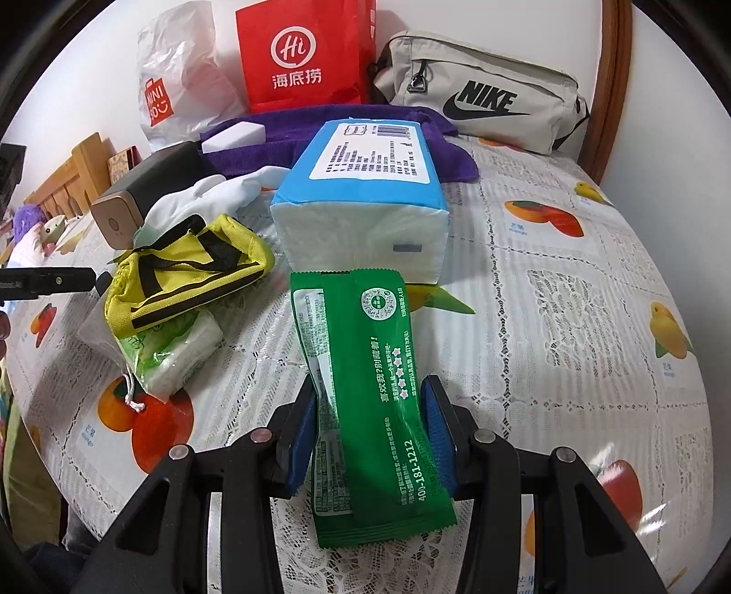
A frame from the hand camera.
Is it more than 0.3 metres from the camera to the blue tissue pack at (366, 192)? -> No.
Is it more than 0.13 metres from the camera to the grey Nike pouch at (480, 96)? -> Yes.
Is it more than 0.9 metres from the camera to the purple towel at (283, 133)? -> No.
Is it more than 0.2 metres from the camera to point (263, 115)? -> Yes.
